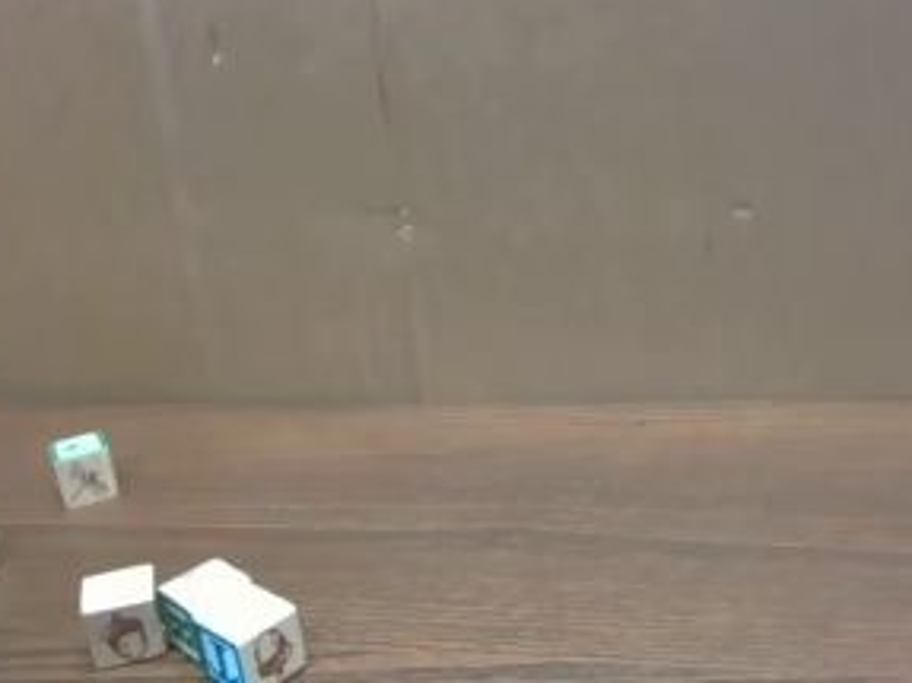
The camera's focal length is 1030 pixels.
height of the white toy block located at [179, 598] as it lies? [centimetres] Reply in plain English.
The white toy block located at [179, 598] rises 3.1 cm from the table.
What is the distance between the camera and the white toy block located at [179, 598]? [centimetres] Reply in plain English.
As far as I can tell, the white toy block located at [179, 598] is 42.5 cm from the camera.
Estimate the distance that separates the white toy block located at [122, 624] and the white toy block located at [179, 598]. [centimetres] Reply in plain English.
Between the white toy block located at [122, 624] and the white toy block located at [179, 598], the distance is 2.8 cm.
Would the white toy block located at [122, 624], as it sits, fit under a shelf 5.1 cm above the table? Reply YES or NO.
YES.
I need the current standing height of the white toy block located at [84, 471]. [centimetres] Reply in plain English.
As it sits, the white toy block located at [84, 471] is 3.2 cm tall.
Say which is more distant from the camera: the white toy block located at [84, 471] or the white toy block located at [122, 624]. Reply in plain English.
Comparing the white toy block located at [122, 624] and the white toy block located at [84, 471], the more distant object is the white toy block located at [84, 471].
